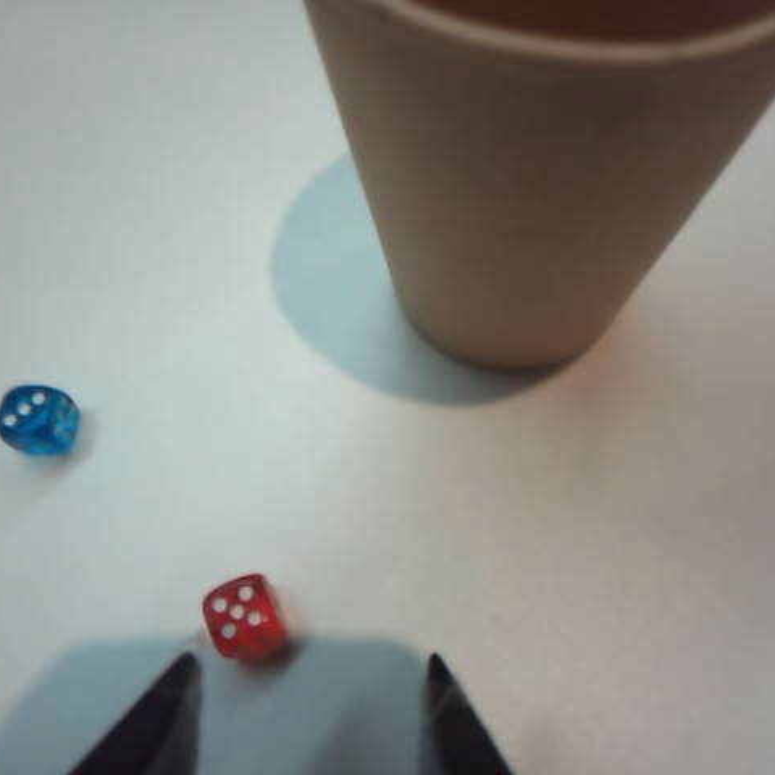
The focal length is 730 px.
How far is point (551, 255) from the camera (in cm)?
10.9
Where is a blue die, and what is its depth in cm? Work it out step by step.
Position in the image: (37, 418)
Edges: (29, 452), (46, 386)
Size in the image = √((46 - 29)² + (452 - 386)²) = 68 px
Physical size ≈ 1.4 cm
Depth = focal length · physical size / size in the image = 730 · 1.4 / 68 = 15.0 cm
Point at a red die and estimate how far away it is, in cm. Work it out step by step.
Position in the image: (242, 614)
Edges: (228, 581), (258, 658)
Size in the image = √((258 - 228)² + (658 - 581)²) = 83 px
Physical size ≈ 1.4 cm
Depth = focal length · physical size / size in the image = 730 · 1.4 / 83 = 12.3 cm
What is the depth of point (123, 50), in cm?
20.7
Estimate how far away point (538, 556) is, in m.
0.14
